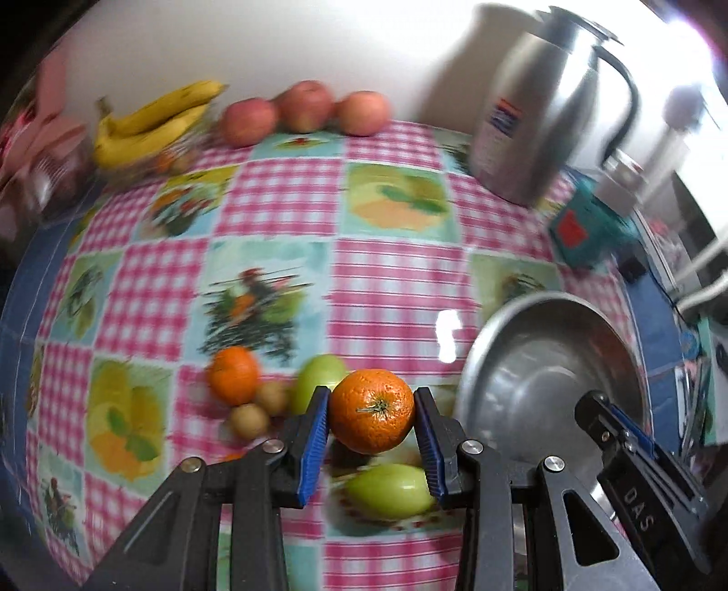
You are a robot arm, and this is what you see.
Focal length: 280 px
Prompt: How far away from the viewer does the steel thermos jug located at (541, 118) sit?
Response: I'd estimate 19 centimeters.

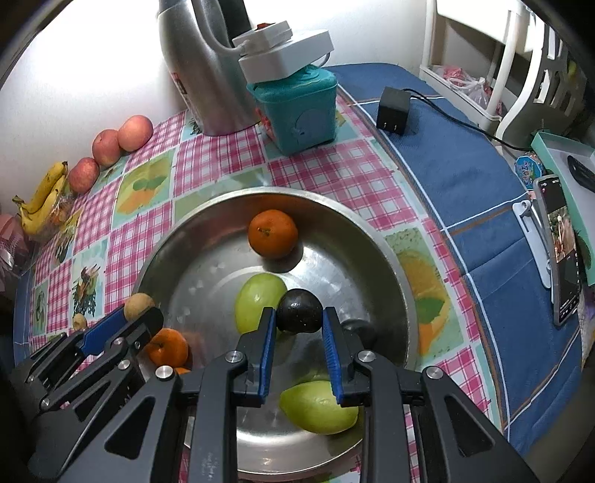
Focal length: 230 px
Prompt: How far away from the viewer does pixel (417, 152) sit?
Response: I'd estimate 22 centimeters.

